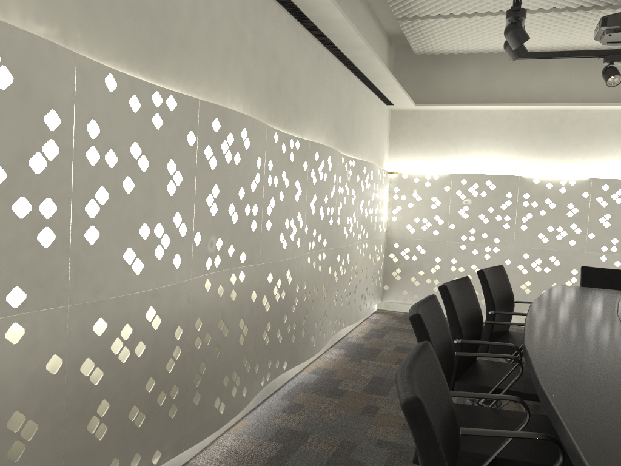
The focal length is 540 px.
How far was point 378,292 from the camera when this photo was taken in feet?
17.2

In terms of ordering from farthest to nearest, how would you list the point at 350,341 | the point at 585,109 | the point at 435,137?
the point at 435,137, the point at 585,109, the point at 350,341

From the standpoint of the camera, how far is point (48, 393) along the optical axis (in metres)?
1.37

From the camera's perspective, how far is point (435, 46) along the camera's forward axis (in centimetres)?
477

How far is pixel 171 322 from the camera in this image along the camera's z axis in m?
1.85

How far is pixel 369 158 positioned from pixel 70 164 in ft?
11.6

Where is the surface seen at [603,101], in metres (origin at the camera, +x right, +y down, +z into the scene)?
(2.61, -1.17, 4.79)

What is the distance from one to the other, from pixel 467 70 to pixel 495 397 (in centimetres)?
432

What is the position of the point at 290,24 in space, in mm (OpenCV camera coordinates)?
(-106, -1090, 2815)

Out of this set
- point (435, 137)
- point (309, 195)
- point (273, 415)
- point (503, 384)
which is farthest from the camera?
point (435, 137)

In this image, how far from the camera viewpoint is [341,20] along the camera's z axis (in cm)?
282

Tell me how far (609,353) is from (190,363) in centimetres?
142

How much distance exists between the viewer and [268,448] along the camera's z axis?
2313 millimetres

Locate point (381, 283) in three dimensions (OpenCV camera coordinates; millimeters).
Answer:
(699, 501, 5318)

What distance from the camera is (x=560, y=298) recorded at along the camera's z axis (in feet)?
8.81

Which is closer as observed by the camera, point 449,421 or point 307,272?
point 449,421

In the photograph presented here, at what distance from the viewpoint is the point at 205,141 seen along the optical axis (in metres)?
1.99

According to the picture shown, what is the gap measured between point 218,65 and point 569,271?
3896mm

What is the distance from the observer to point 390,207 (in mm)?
5311

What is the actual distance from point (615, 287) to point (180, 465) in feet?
9.11

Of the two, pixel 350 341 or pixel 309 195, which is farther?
pixel 350 341

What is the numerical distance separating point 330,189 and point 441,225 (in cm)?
203

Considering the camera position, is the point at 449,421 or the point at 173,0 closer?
the point at 449,421
